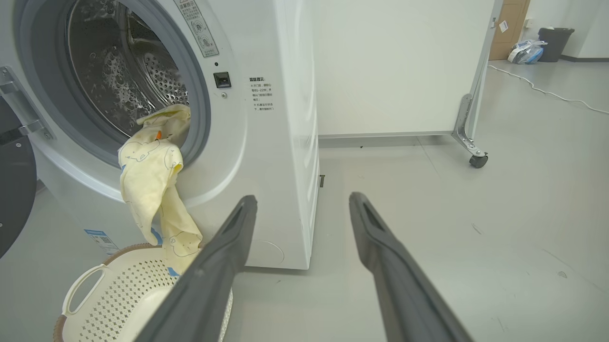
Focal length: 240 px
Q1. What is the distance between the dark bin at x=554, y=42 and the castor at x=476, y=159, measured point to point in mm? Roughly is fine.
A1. 1791 mm

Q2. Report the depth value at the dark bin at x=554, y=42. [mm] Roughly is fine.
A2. 1705 mm

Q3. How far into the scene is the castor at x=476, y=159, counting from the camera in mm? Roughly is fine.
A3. 888 mm

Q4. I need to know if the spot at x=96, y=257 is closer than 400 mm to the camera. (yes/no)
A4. no

